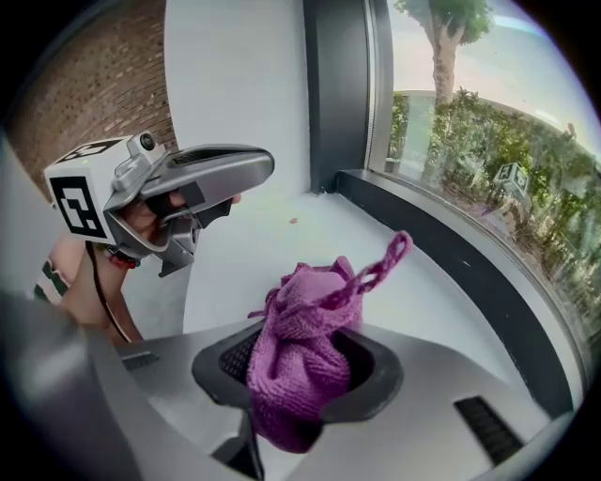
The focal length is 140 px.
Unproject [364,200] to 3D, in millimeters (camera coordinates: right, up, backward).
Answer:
(111, 77, -225)

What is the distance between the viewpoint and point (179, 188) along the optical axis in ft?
0.23

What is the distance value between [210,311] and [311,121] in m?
0.33

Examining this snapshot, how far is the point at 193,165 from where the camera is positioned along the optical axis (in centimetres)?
7.1

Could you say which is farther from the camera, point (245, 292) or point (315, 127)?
point (315, 127)

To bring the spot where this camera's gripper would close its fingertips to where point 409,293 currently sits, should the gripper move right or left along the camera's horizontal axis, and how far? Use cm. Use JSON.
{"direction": "right", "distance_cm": 11.8}

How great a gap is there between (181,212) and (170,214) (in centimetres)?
1.0

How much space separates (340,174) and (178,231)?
0.916ft

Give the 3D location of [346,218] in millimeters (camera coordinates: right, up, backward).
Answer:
(76, 44, -222)

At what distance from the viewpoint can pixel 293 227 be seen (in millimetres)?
214

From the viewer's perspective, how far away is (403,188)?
192mm

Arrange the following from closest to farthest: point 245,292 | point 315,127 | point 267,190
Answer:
point 245,292
point 315,127
point 267,190

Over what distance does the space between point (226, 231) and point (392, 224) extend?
26.0cm

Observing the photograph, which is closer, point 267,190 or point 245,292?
point 245,292

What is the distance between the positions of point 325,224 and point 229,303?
167mm

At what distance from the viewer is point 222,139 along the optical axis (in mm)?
191

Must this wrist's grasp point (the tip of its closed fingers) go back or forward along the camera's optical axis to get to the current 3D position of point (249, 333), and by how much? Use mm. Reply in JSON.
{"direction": "back", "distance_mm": 33}

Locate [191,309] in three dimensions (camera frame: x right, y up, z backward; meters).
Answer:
(-0.114, -0.067, -0.119)

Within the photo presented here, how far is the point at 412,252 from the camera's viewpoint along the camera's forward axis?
15.6 cm

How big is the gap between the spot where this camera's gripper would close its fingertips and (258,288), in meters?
0.05

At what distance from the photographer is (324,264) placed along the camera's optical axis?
0.16 meters

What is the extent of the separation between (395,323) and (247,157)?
0.18 m

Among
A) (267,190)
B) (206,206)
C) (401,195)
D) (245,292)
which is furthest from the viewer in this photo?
(267,190)

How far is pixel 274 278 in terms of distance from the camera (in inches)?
5.80

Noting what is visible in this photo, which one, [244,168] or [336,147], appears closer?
[244,168]

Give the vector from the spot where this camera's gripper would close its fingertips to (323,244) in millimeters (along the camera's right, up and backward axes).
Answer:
(37, 54, -75)

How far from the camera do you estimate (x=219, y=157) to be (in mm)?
78
